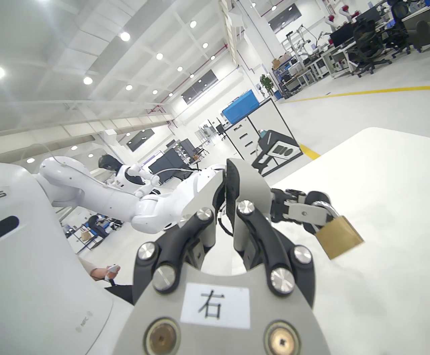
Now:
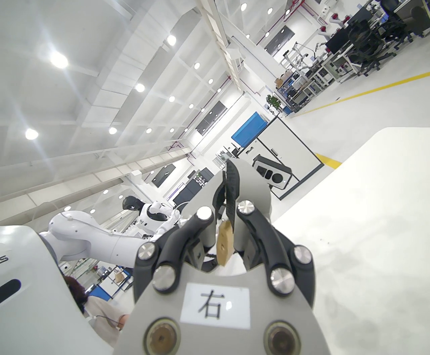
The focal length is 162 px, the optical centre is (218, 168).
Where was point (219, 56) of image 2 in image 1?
[219, 19]
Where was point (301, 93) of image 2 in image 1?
[295, 80]
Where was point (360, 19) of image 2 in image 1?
[369, 18]
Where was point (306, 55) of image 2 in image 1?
[308, 41]
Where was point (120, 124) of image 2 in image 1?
[97, 74]
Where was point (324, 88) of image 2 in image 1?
[318, 80]
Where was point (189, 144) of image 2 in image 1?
[172, 110]
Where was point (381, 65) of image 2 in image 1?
[375, 70]
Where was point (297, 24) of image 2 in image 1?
[306, 6]
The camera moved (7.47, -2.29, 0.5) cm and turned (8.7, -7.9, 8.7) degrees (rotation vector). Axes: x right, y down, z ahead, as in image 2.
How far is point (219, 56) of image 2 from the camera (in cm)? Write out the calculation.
In image 1: (219, 19)
Lens distortion: too large to triangulate
Depth by eye ≈ 585.7 cm
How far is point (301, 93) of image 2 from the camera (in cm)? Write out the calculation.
In image 1: (295, 80)
Lens distortion: small
Corrected for the turn = (295, 80) rotated by (-8.7, 7.9, -8.7) degrees = (304, 93)
Disparity in x = 304 - 301 = 3 px, too small to triangulate
Depth by eye ≈ 579.2 cm
